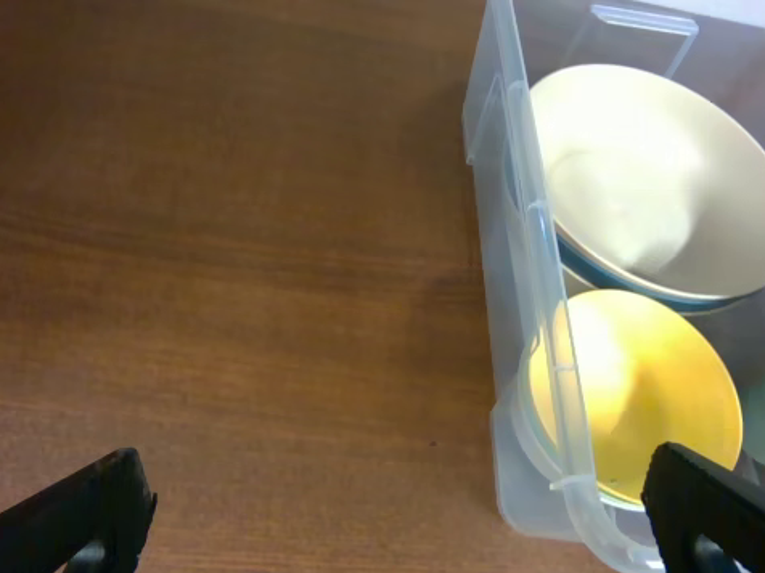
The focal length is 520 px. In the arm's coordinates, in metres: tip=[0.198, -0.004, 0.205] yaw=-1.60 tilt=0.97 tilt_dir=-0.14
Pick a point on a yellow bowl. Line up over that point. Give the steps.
Yellow bowl: pixel (656, 386)
Spot straight below the gripper: (336, 540)
Error right in the image: about 0.198 m
Error up in the image: about 0.091 m
Image right, in the arm's axes = (cos(yaw), sin(yaw)) = (cos(-1.60), sin(-1.60)) = (-0.029, -1.000)
Image up, in the arm's axes = (-sin(yaw), cos(yaw)) = (1.000, -0.029)
Move = error right * image right + error up * image up = 0.198 * (-0.029, -1.000) + 0.091 * (1.000, -0.029) = (0.085, -0.201) m
New position = tip + move = (0.198, -0.004) + (0.085, -0.201) = (0.283, -0.205) m
Length of the move = sqrt(0.085^2 + (-0.201)^2) = 0.218 m
Lined up to begin with (within 0.02 m)? 0.218 >= 0.02, so no
